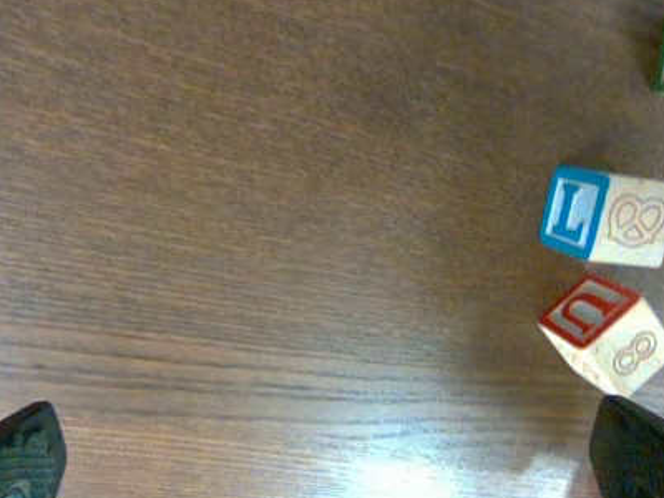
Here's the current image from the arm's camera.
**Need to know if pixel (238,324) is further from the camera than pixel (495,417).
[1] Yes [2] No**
[2]

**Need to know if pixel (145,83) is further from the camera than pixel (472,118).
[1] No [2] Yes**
[1]

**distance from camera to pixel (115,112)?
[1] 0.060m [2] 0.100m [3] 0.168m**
[3]

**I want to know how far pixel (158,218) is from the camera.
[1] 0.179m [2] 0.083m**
[1]

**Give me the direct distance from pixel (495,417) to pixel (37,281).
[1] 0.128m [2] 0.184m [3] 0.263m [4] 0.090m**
[2]

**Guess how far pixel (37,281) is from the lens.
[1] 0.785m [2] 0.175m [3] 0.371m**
[2]

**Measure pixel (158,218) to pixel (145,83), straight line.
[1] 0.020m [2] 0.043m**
[2]

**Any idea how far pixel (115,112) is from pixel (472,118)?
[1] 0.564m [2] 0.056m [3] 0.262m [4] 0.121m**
[4]

